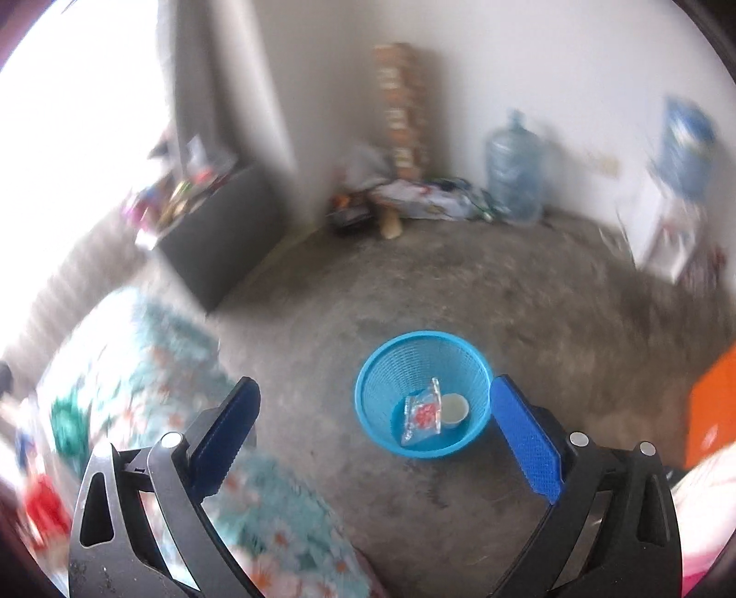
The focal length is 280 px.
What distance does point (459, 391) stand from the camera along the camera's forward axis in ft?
1.908

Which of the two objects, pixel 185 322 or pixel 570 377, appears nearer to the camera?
pixel 185 322

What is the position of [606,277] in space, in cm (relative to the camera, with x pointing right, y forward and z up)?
(88.8, 81.7, 9.8)

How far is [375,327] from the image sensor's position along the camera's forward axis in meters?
0.873

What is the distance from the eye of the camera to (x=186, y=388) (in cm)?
28.0

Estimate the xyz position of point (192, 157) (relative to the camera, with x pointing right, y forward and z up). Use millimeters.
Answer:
(-816, 942, 649)

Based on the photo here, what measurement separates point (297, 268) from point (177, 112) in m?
0.972

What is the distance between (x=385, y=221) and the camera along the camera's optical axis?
119.0cm

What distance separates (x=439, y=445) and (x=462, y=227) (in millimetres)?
907

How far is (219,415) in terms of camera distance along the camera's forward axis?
78mm

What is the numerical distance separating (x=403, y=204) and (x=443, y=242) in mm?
256

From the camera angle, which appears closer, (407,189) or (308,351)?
(308,351)

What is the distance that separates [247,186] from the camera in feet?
3.475

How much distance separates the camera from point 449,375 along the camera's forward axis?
593 mm

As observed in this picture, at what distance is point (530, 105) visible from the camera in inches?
34.32

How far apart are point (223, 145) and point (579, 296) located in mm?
1662

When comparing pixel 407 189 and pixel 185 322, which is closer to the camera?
pixel 185 322

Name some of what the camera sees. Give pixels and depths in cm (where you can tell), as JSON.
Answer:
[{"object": "clear red-printed plastic wrapper", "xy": [422, 414]}, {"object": "small white paper cup", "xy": [454, 408], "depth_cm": 55.8}, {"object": "round blue plastic mesh basket", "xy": [368, 391]}, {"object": "grey concrete floor", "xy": [460, 285], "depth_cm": 92.4}]
